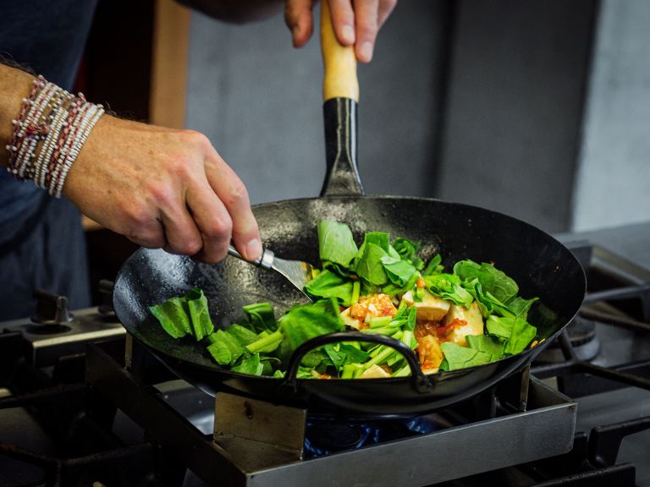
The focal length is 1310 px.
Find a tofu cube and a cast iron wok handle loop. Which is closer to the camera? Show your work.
Tofu cube: pixel (428, 306), depth ~ 98.7 cm
Cast iron wok handle loop: pixel (357, 336), depth ~ 79.2 cm
Compare the depths: 79.2 < 98.7
Answer: cast iron wok handle loop
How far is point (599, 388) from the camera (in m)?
1.04
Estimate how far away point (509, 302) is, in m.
1.02
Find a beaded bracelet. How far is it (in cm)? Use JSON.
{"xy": [50, 134], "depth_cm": 88.8}
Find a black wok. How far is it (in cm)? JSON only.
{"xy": [303, 245], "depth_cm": 111.2}
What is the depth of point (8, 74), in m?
0.92
